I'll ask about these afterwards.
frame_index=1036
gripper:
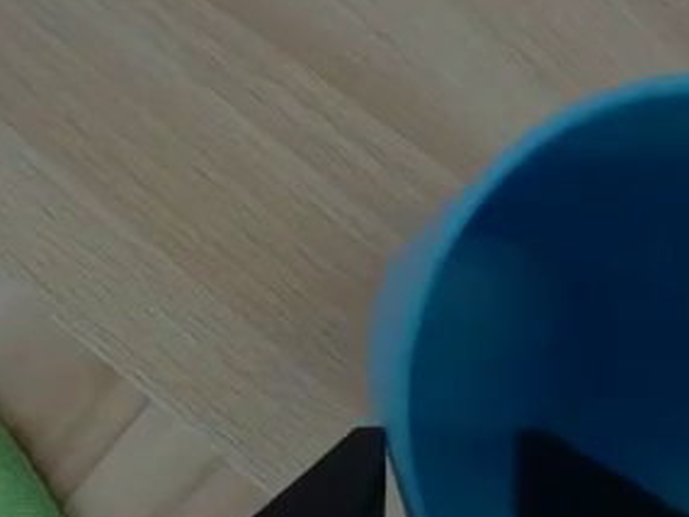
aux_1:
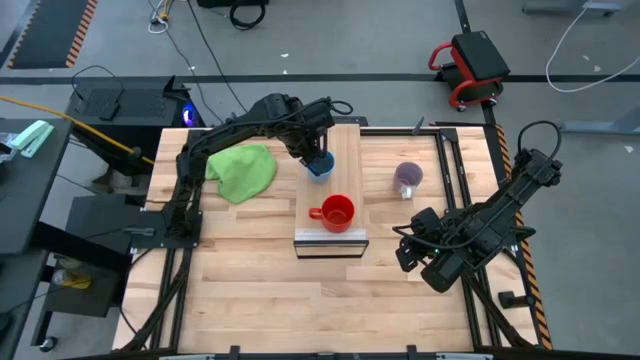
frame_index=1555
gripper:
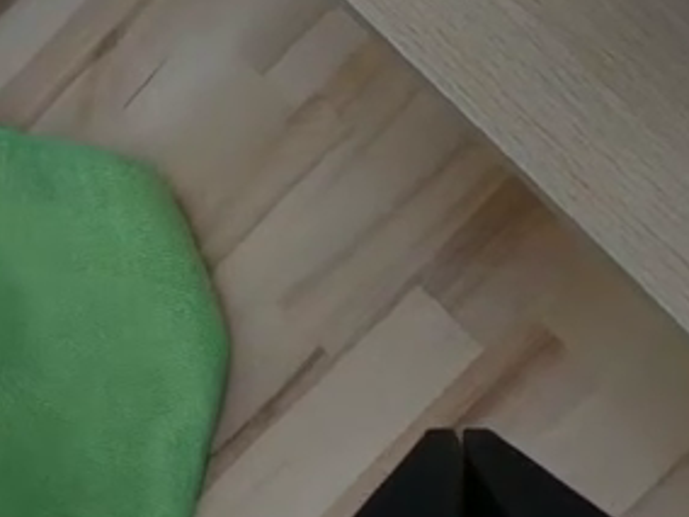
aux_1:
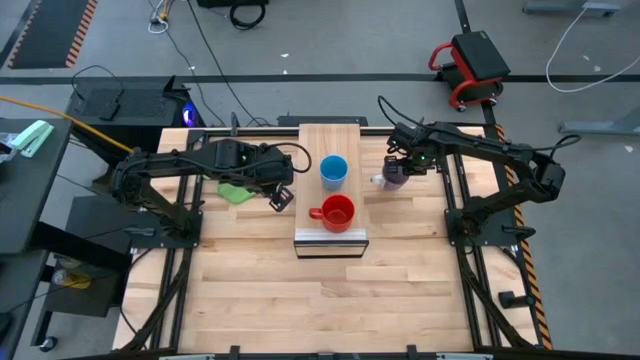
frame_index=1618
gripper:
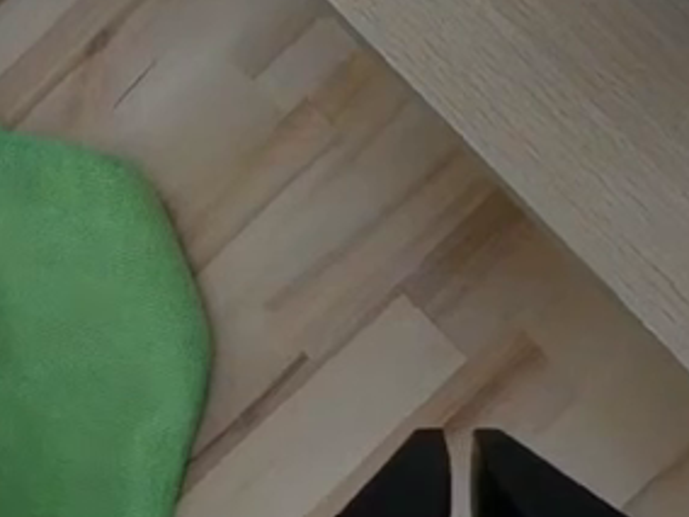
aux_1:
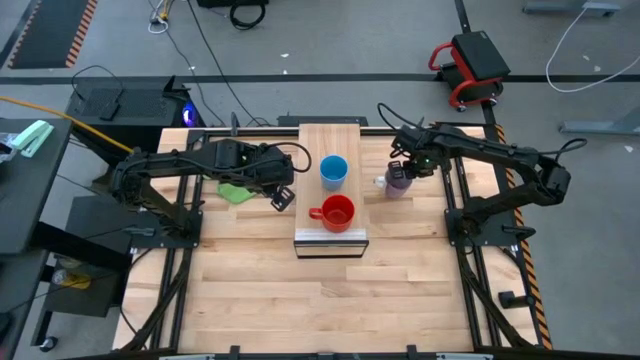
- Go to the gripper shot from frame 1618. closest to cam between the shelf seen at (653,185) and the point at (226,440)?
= shelf seen at (653,185)
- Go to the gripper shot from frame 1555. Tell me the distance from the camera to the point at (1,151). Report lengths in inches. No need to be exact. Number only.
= 15
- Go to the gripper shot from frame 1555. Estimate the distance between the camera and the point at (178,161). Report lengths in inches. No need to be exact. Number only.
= 15
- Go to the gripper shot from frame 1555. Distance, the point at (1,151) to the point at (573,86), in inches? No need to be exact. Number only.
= 11
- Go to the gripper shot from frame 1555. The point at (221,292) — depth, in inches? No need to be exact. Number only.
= 14
